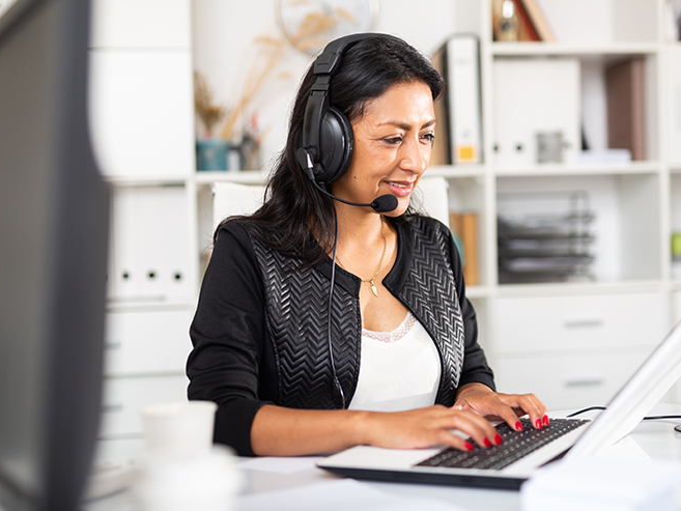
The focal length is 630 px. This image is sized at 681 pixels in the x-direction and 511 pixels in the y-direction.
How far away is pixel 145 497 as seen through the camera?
43cm

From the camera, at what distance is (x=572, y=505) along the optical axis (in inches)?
18.9

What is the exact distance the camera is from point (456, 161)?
2.29m

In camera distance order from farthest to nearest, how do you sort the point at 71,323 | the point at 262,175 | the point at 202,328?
the point at 262,175 → the point at 202,328 → the point at 71,323

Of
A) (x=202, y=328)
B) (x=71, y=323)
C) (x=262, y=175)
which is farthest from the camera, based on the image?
(x=262, y=175)

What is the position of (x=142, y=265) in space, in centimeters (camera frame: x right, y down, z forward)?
(-71, 4, 229)

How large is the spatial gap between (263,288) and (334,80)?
421 millimetres

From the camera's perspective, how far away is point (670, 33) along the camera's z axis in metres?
2.34

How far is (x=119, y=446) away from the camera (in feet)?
6.76

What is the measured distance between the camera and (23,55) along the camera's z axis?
39 centimetres

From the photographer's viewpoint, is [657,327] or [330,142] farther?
[657,327]

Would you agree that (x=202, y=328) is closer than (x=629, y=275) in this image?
Yes

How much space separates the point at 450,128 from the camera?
7.51 ft

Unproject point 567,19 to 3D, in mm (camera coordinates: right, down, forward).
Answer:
(925, -963, 2552)

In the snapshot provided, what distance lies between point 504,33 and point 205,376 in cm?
185

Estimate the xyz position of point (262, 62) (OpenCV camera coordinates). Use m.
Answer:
(-0.30, -0.75, 2.46)

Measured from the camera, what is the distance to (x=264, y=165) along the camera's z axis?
7.74 ft

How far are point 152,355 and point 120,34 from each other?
3.63 feet

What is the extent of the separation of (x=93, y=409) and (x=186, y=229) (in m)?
2.00

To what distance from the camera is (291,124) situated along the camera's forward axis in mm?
1330

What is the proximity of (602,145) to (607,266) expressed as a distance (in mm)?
504

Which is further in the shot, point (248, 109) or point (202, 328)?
point (248, 109)

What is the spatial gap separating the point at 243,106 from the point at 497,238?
110cm
